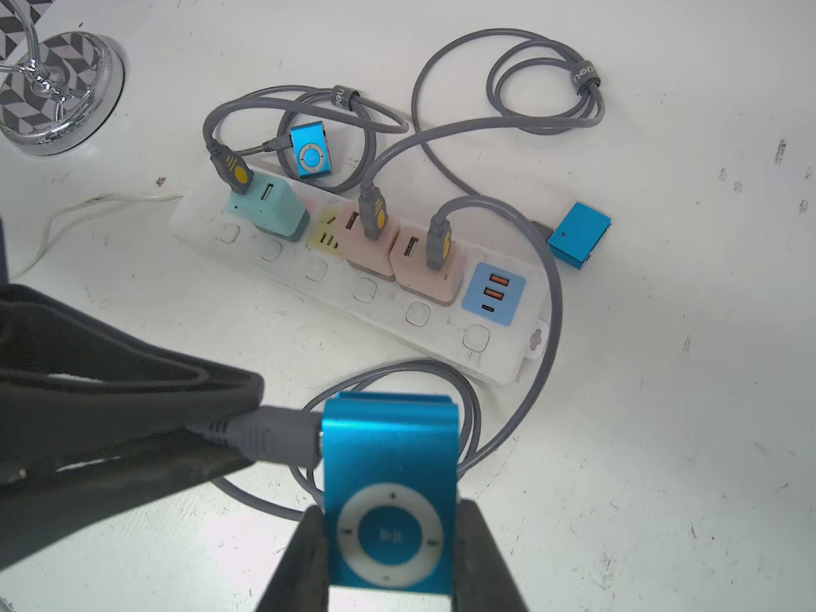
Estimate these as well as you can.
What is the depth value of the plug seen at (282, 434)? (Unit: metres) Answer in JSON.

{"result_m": 0.093}

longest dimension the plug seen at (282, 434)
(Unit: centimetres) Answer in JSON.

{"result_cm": 3.2}

